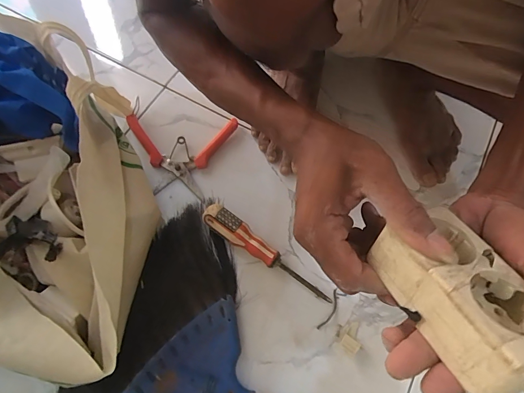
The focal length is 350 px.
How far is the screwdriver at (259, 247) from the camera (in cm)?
45.1
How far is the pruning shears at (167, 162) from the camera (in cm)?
51.8
